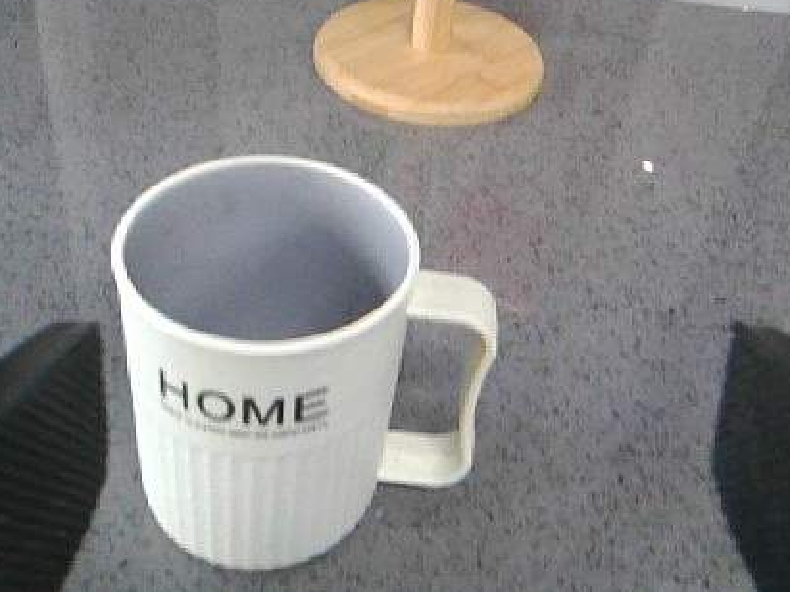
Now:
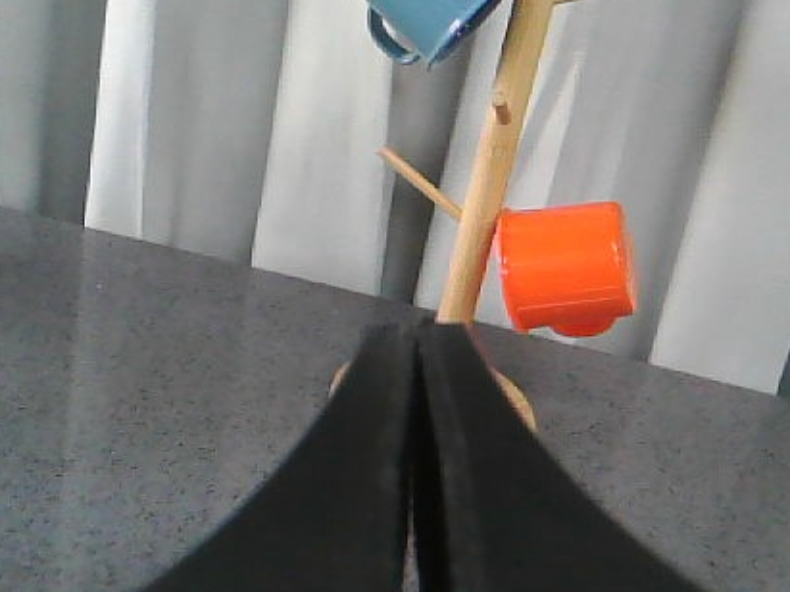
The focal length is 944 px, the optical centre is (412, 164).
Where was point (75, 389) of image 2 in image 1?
[28, 65]
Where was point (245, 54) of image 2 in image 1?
out of view
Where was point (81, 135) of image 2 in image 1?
out of view
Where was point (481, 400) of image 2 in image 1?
on the gripper
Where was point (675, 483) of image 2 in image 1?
[698, 103]
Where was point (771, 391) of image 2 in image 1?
out of view
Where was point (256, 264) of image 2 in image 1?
out of view
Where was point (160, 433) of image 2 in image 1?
[129, 99]
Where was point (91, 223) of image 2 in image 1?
out of view
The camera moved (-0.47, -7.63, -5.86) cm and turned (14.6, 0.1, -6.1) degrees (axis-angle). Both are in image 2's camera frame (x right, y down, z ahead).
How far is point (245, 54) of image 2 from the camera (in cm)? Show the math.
Same point in image 1: out of view, so can't triangulate
Estimated depth ≈ 70.6 cm
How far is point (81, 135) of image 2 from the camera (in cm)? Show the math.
Same point in image 1: out of view, so can't triangulate
Estimated depth ≈ 74.6 cm
